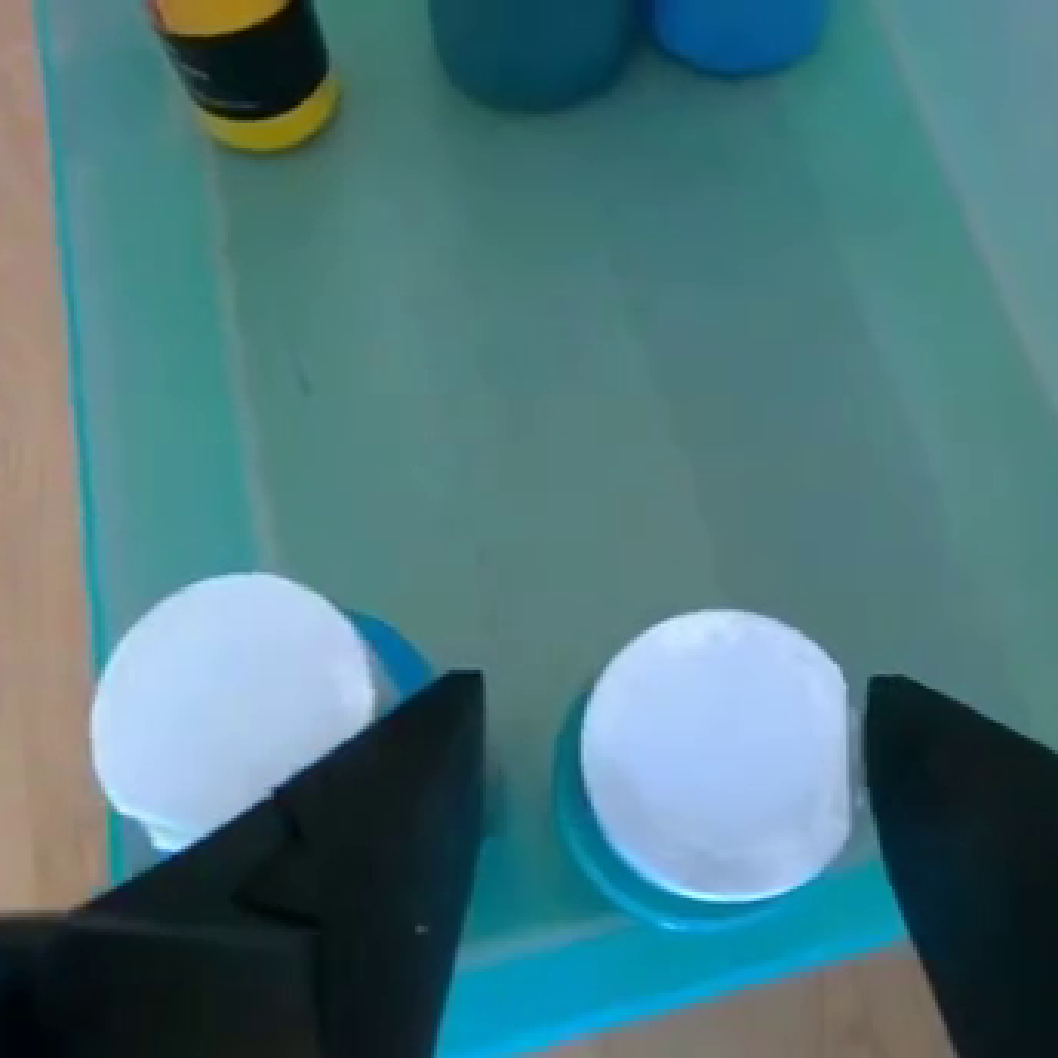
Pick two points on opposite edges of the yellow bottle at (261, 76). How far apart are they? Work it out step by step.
Real size ≈ 3.4 cm
Opposite edges: (179, 76), (333, 76)
Size in the image = 333 - 179 = 154 px
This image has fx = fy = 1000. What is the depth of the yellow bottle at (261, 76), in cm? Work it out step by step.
Depth = focal length · real size / size in the image = 1000 · 3.4 / 154 = 22.1 cm
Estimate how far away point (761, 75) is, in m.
0.242
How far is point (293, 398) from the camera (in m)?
0.216
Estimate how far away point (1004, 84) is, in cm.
24.1
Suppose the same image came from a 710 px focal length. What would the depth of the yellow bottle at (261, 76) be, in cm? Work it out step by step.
Depth = focal length · real size / size in the image = 710 · 3.4 / 154 = 15.7 cm
